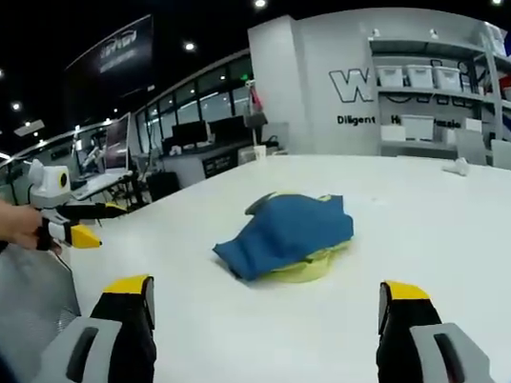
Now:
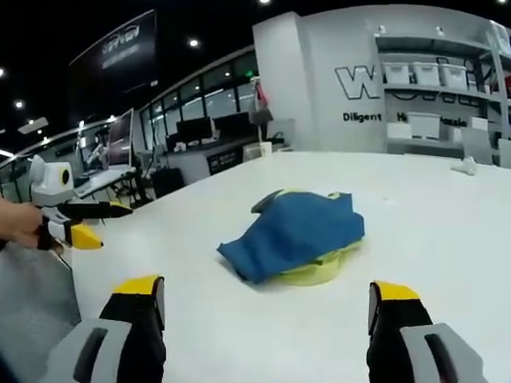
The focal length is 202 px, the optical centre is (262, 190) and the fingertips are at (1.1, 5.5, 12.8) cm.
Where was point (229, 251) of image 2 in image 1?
[224, 251]
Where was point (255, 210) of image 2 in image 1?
[249, 212]
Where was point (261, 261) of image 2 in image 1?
[254, 260]
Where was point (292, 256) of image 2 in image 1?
[283, 255]
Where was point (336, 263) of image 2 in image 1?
[325, 261]
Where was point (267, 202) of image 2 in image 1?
[260, 204]
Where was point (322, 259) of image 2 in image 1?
[312, 258]
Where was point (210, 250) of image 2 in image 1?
[205, 250]
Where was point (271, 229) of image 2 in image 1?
[263, 229]
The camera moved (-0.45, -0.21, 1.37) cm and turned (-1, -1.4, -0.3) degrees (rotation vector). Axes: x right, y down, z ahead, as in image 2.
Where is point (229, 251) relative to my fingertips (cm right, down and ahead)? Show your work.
Same point in image 1: (224, 251)
Lens distortion: small
Without the rotation = (224, 251) rotated by (1, 1.4, 0.3) degrees = (229, 247)
Disparity in y = 247 - 251 = -4 px, too small to triangulate
Depth ≈ 30.3 cm
Right of the camera ≈ -5.1 cm
Down from the camera ≈ 9.5 cm
Offset = (right, down, depth) - fingertips = (-5.1, 9.5, 30.3) - (1.1, 5.5, 12.8) = (-6.2, 4.0, 17.5) cm
Between the fingers? no
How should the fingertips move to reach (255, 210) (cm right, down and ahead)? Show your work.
Same point in image 1: (249, 212)
Lens distortion: small
Without the rotation = (249, 212) rotated by (1, 1.4, 0.3) degrees = (254, 208)
Disparity in y = 208 - 210 = -2 px, too small to triangulate
Depth ≈ 38.1 cm
Right of the camera = (x - centre x) · depth / focal length = (255 - 262) · 38.1 / 202 = -1.3 cm
Down from the camera = (y - centre y) · depth / focal length = (210 - 190) · 38.1 / 202 = 3.8 cm
Offset = (right, down, depth) - fingertips = (-1.3, 3.8, 38.1) - (1.1, 5.5, 12.8) = (-2.4, -1.7, 25.3) cm
Between the fingers? no
